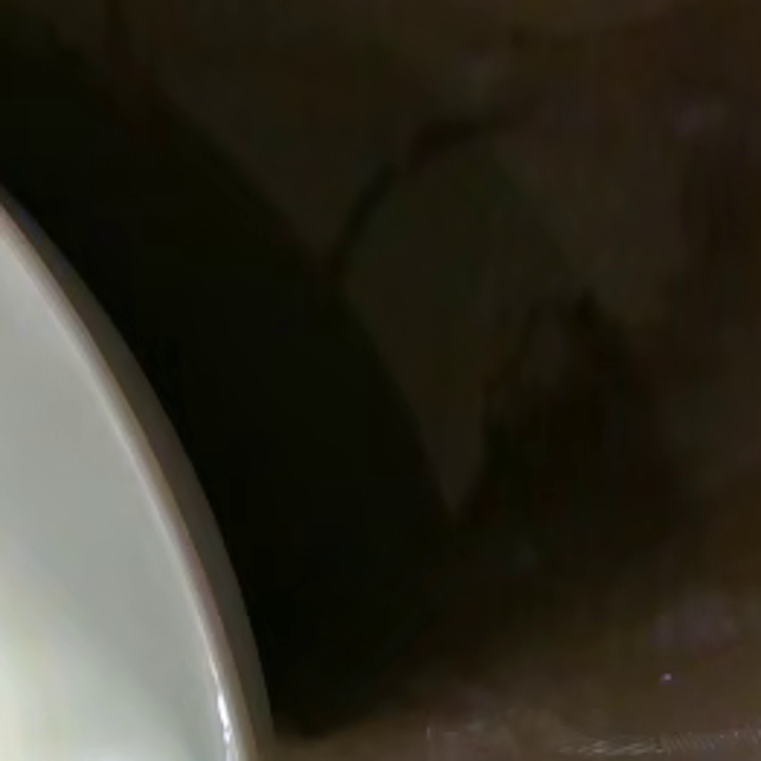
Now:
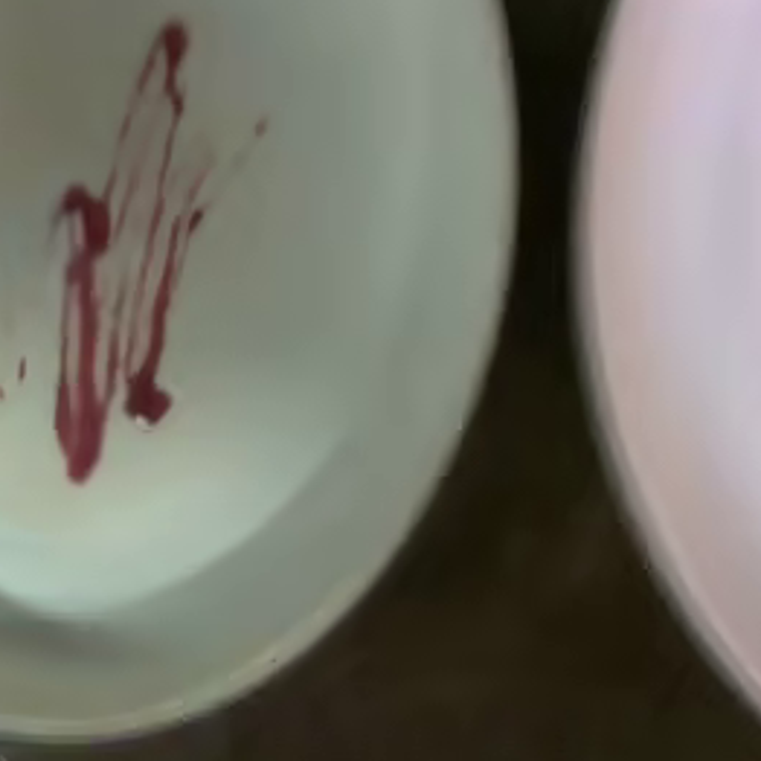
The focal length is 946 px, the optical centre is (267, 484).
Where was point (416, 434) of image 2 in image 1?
out of view
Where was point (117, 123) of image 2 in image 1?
out of view
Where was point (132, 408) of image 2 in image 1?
out of view
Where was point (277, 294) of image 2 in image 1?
out of view
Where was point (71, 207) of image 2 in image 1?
out of view
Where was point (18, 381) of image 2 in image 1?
out of view
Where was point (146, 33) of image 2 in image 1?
out of view
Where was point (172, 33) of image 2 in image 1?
out of view
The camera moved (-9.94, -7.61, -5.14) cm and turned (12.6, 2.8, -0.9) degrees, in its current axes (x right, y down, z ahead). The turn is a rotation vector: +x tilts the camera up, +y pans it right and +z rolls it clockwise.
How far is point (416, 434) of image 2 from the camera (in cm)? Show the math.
Match in image 1: out of view, so can't triangulate
Depth ≈ 14.8 cm
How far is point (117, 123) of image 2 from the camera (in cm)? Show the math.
Match in image 1: out of view, so can't triangulate
Depth ≈ 17.6 cm
